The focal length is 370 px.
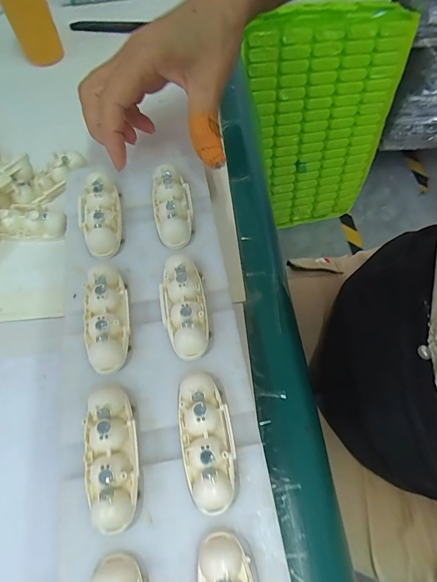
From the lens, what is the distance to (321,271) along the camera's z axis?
1.367 feet

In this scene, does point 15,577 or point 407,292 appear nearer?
point 15,577

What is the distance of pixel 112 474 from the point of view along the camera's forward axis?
0.167m

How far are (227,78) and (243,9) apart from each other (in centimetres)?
4.2

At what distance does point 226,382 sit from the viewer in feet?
0.658

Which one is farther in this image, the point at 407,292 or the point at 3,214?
the point at 407,292

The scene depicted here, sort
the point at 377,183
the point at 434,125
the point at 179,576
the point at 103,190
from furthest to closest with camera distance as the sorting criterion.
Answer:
1. the point at 377,183
2. the point at 434,125
3. the point at 103,190
4. the point at 179,576

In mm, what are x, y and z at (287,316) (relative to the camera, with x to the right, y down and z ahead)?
(46, 17, 244)

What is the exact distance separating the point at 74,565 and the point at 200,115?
253mm

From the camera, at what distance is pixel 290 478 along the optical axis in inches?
7.74

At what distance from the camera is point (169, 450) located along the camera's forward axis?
0.186 meters

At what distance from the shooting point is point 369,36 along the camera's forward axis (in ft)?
2.855

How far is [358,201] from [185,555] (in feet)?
4.454

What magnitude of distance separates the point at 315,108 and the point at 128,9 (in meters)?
0.675

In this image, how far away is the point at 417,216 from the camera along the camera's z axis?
1282mm

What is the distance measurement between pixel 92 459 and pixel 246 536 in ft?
0.262

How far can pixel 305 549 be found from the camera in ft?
0.603

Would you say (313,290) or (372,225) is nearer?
(313,290)

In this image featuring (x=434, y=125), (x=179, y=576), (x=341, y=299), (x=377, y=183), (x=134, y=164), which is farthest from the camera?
(x=377, y=183)

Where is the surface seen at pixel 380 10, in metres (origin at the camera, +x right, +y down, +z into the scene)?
(0.382, -0.662, 0.858)

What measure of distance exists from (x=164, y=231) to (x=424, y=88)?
43.45 inches

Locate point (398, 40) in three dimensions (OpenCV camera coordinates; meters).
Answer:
(0.428, -0.597, 0.866)

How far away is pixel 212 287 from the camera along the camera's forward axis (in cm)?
22.9
